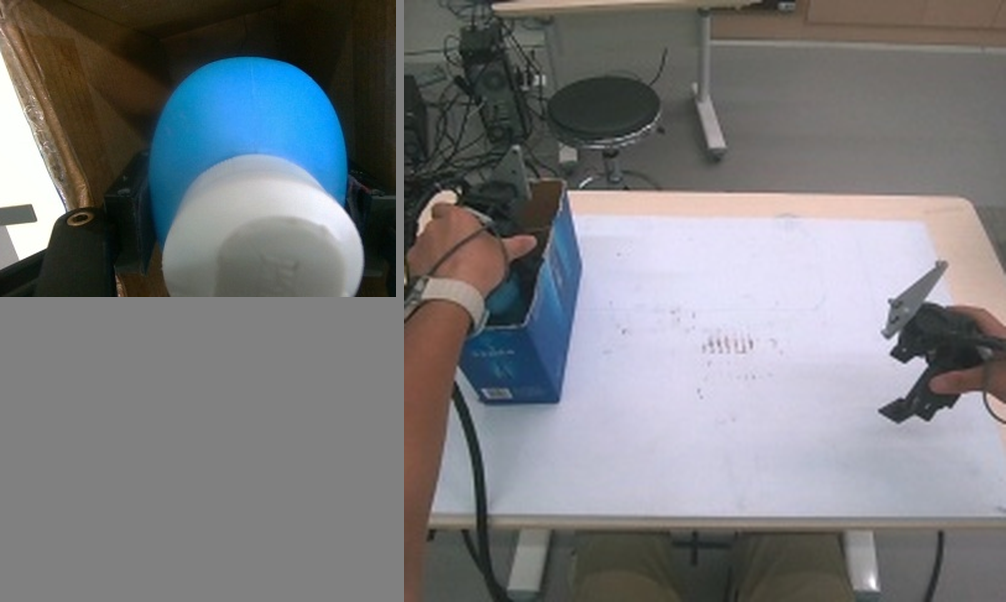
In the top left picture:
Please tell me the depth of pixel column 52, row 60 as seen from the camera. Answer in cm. 8.0 cm
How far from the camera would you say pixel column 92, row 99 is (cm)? 9.7 cm
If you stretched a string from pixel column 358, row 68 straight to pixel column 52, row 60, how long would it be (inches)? 3.7 in
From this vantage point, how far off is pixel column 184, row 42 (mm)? 214 mm
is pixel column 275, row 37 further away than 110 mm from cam yes
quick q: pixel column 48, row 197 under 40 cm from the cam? yes
